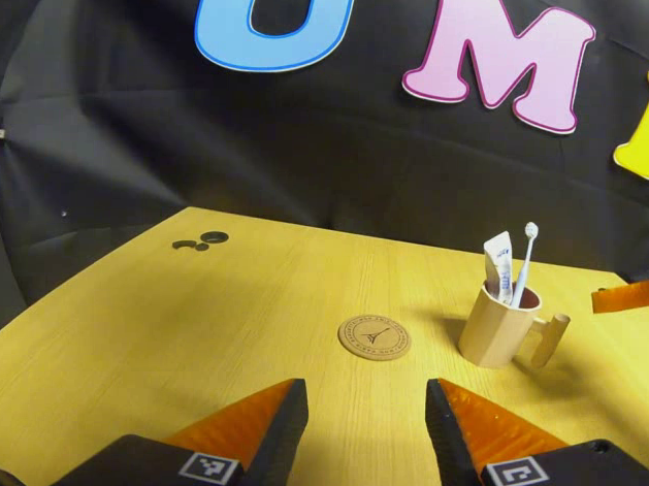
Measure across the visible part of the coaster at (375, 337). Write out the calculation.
Real size ≈ 8.8 cm
Edge pixels: (337, 337), (410, 337)
Size in pixels = 410 − 337 = 73 px
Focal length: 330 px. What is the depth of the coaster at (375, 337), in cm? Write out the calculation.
Distance from the camera = focal length × real size ÷ size in pixels = 330 × 8.8 ÷ 73 = 39.8 cm
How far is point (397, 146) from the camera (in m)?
0.58
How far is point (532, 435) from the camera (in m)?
0.09
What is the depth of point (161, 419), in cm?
19.8
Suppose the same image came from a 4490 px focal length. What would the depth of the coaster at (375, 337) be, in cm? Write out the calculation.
Distance from the camera = focal length × real size ÷ size in pixels = 4490 × 8.8 ÷ 73 = 541.3 cm
